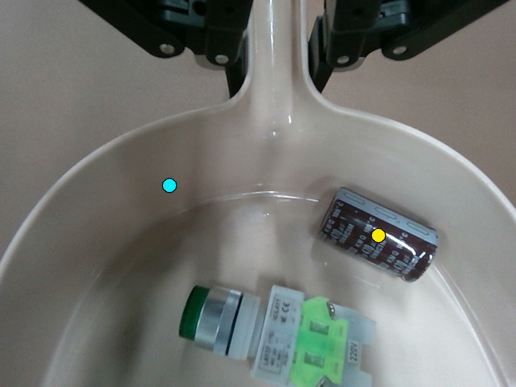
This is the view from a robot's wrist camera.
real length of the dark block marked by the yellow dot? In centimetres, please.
5.7 centimeters
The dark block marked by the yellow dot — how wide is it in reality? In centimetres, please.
3.1 centimeters
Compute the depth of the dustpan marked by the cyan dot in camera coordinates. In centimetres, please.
16.6 centimeters
